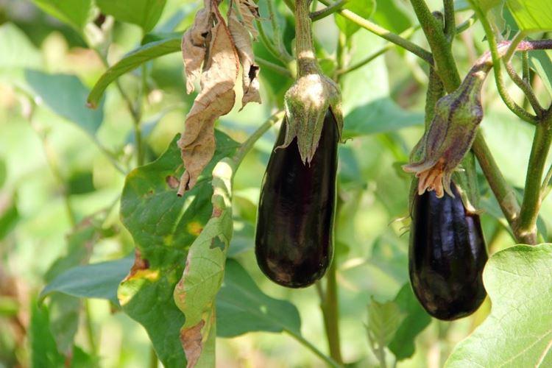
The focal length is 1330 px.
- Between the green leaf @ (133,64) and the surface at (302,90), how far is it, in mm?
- Approx. 205 millimetres
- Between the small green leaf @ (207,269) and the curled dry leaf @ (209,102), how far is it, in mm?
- Approx. 120 millimetres
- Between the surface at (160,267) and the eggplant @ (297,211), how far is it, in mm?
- Approx. 149 millimetres
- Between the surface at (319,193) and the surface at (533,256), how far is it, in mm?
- Approx. 159 millimetres
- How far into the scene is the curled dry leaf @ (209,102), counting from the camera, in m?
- Approx. 0.909 metres
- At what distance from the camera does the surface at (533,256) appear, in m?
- Approx. 0.926 metres
